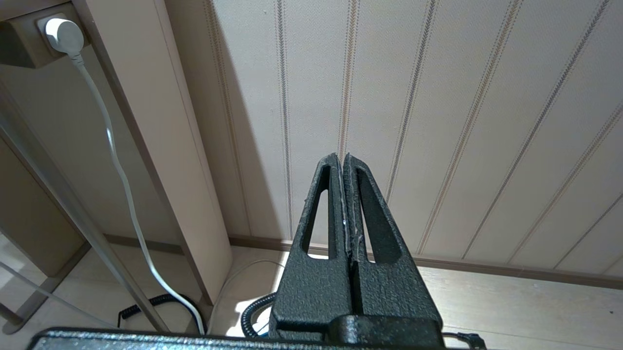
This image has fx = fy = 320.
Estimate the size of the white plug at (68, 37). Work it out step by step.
Actual size ≈ 3.5 cm
Edges: (58, 51), (77, 26)
Apparent size = √((77 - 58)² + (51 - 26)²) = 31 px
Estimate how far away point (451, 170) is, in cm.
63.2
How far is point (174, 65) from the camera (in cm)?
54.0
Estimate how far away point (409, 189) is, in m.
0.688
